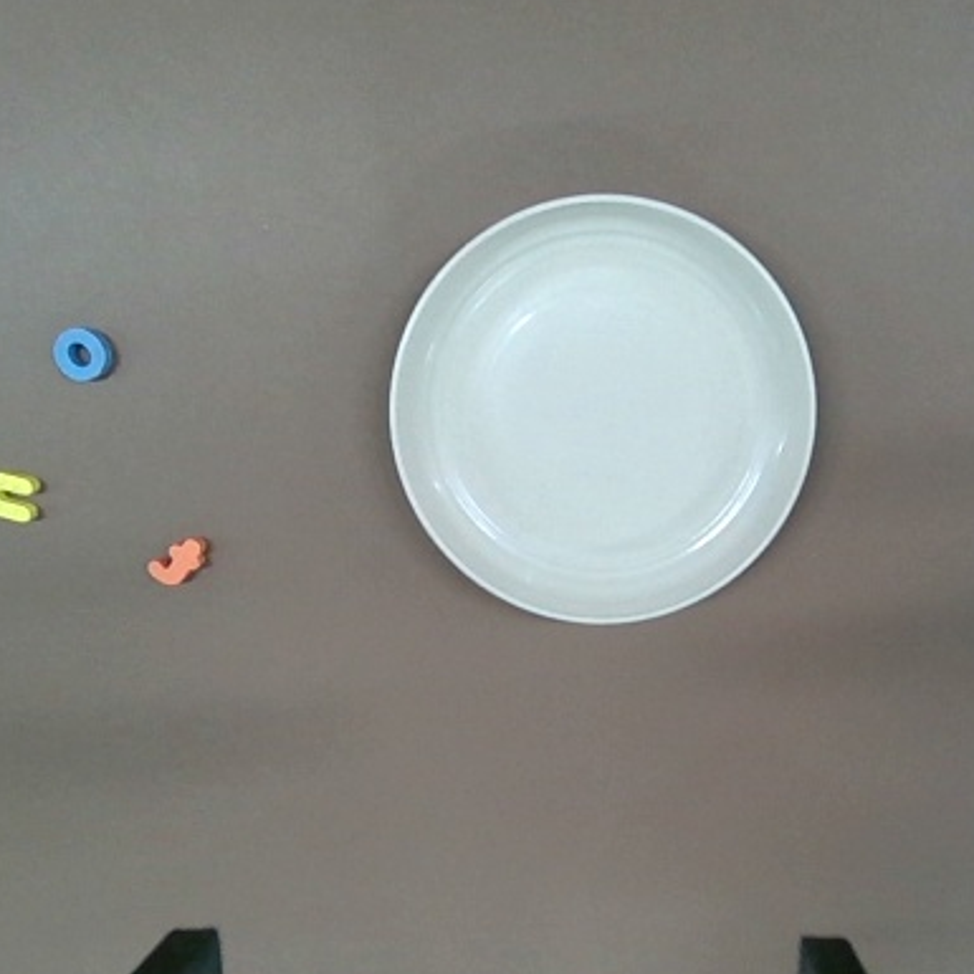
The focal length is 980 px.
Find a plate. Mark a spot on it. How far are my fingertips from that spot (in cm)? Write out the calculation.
Where the fingertips would meet: pixel (518, 957), depth ≈ 16.4 cm
Plate: pixel (603, 380), depth ≈ 46.9 cm
Ahead = object depth - fingertip depth = 46.9 - 16.4 = 30.5 cm
Right of the fingertips ≈ 2.0 cm
Down from the fingertips ≈ -16.5 cm
Distance = √(ahead² + right² + down²) = √(30.5² + 2.0² + (-16.5)²) = 34.7 cm
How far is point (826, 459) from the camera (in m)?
0.482
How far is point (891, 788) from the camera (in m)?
0.538
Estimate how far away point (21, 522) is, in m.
0.500
